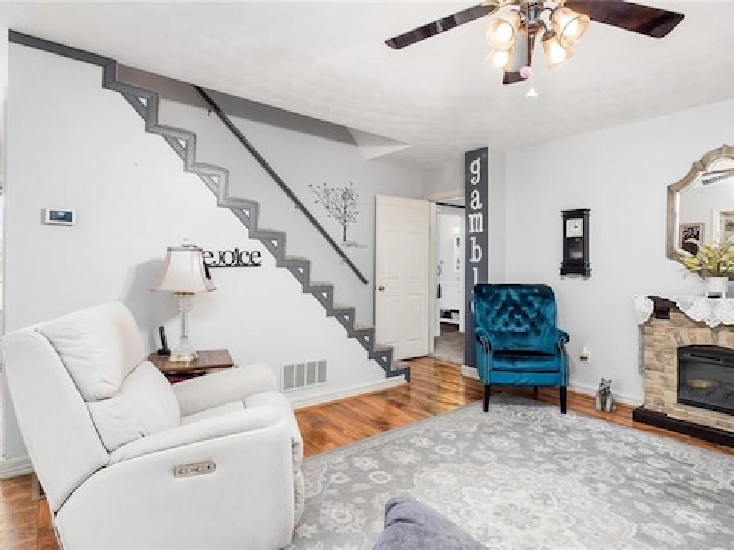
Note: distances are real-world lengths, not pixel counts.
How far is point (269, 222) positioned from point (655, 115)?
3728mm

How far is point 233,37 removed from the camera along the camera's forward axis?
2.54m

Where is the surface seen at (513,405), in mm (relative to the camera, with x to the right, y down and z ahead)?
(1302, 1156, 3650)

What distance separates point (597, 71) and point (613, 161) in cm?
133

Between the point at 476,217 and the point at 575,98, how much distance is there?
65.5 inches

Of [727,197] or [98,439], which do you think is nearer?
[98,439]

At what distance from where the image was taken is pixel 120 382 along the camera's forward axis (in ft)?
5.99

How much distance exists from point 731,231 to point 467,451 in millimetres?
2633

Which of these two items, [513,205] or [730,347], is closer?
[730,347]

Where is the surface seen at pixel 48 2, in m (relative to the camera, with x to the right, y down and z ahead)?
(-1.60, -1.39, 2.32)

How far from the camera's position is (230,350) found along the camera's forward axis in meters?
3.46

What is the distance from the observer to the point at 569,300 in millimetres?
4082

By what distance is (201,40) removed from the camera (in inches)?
102

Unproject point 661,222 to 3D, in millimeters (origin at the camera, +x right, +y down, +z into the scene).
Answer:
(2530, -453, 3416)

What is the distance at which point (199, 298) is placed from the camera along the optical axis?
334cm

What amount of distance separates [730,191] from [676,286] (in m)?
0.83

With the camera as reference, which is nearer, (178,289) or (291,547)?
(291,547)

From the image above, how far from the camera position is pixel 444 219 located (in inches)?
327

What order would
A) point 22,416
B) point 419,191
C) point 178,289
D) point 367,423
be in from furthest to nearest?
point 419,191, point 367,423, point 178,289, point 22,416

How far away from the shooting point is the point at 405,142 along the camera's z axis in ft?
14.8

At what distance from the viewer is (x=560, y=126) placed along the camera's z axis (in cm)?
374

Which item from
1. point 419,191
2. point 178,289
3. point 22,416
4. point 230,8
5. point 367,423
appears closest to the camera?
point 22,416

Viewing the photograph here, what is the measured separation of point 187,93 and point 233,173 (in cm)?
79
